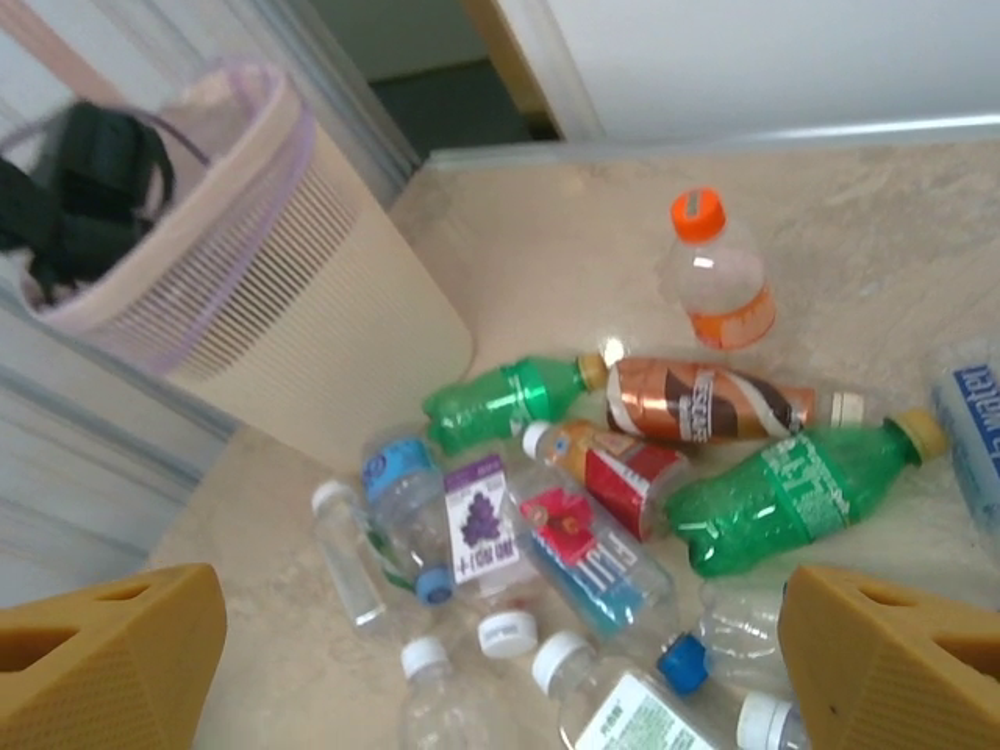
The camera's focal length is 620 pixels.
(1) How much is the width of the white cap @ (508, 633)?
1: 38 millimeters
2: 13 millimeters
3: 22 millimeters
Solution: 1
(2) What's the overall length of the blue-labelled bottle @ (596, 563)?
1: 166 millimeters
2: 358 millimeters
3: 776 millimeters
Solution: 1
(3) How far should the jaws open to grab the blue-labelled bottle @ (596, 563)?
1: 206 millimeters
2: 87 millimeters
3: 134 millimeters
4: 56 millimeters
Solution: 4
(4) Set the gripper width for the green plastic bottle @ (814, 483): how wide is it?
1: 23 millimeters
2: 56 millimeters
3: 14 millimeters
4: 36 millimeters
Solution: 2
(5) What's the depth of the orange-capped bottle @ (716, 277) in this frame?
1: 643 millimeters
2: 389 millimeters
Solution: 2
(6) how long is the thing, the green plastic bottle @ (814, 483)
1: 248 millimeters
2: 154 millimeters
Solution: 2
